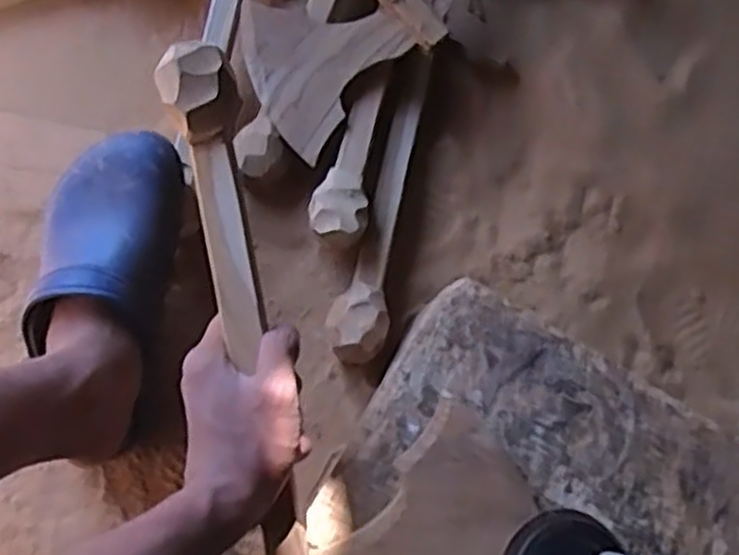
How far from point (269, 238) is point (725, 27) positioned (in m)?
0.515

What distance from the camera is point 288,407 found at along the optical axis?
458 mm

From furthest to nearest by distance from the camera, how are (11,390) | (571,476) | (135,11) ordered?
(135,11)
(571,476)
(11,390)

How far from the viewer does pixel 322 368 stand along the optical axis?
69.9 centimetres

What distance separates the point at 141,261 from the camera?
59.8 centimetres

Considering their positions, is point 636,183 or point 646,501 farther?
point 636,183

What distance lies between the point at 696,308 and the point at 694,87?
0.731 feet

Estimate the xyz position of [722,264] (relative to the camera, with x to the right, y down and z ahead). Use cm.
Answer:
(33.6, -1.4, 75.6)

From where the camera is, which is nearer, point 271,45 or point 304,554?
point 304,554

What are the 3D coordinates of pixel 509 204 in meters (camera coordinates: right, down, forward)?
(0.135, -0.072, 0.750)

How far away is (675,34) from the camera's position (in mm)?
787

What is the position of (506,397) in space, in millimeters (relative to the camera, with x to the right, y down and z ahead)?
(93, 81, 545)

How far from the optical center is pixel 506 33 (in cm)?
76.7

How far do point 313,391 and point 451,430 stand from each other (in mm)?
223

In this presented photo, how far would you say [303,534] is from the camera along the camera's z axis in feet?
1.678

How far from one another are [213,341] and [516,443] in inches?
8.47

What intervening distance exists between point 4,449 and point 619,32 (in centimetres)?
66.9

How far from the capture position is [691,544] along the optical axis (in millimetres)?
542

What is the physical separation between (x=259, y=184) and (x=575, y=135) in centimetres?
31.3

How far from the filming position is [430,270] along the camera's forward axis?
725 mm

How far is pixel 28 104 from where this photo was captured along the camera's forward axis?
706 mm

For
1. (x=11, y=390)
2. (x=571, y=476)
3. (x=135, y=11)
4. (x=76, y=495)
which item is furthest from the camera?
(x=135, y=11)

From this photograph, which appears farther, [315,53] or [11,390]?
[315,53]
